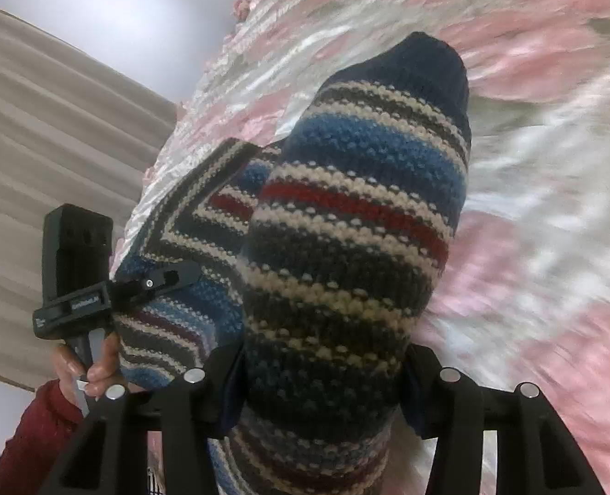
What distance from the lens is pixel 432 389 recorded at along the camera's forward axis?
7.1 centimetres

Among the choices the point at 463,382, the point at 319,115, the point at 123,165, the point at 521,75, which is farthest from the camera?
the point at 123,165

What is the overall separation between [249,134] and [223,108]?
0.711 ft

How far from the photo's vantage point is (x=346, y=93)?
3.52 inches

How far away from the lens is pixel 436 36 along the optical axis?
26.3cm

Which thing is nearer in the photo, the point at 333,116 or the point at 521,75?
the point at 333,116

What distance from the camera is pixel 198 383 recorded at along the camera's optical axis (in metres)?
0.074

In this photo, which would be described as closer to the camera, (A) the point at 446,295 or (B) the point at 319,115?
(B) the point at 319,115

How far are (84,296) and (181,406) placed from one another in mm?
129

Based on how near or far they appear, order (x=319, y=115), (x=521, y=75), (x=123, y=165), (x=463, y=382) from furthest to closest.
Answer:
(x=123, y=165) → (x=521, y=75) → (x=319, y=115) → (x=463, y=382)

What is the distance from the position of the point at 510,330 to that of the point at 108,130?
1411 mm

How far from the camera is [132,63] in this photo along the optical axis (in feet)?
3.172

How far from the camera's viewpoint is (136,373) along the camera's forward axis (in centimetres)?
17.0

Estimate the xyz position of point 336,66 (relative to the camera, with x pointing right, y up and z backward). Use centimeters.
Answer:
(4.4, 27.8, -36.9)

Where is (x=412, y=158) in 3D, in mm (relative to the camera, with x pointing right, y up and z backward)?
(35, 29, -84)

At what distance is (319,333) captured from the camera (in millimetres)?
79

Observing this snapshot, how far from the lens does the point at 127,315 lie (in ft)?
0.580

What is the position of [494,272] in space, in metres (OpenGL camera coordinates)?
(0.133, -0.018, -0.167)

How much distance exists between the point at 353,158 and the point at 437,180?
2.9 centimetres

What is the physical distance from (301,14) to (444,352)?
78.3 cm

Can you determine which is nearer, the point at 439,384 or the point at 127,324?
the point at 439,384

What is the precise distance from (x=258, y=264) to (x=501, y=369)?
0.537ft

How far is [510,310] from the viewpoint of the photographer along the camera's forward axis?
0.148 meters
